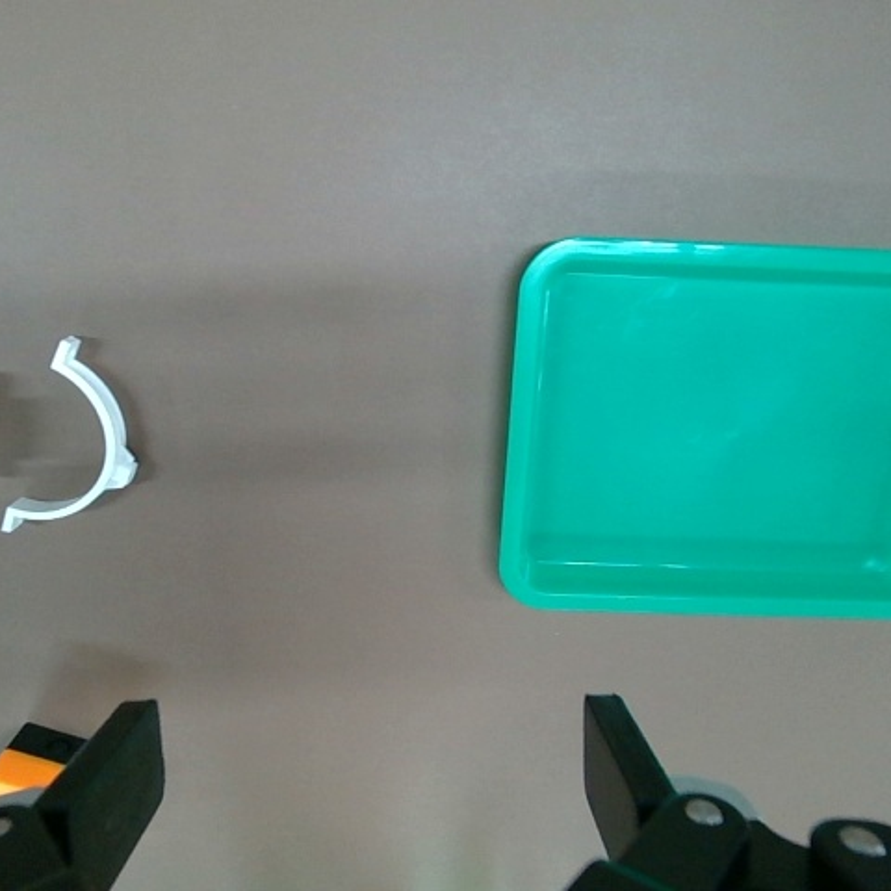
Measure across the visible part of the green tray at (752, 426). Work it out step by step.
Real span ≈ 26.3 cm
Edges: (748, 614), (763, 247)
Span in pixels = sqrt((763 - 748)^2 + (614 - 247)^2) = 367 px
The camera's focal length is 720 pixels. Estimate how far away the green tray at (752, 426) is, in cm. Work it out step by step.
Depth = focal length * real span / span in pixels = 720 * 26.3 / 367 = 51.6 cm
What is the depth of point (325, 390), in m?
0.507
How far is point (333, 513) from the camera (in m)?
0.534
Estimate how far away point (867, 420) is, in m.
0.514
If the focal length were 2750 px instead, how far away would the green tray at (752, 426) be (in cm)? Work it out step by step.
Depth = focal length * real span / span in pixels = 2750 * 26.3 / 367 = 197.1 cm
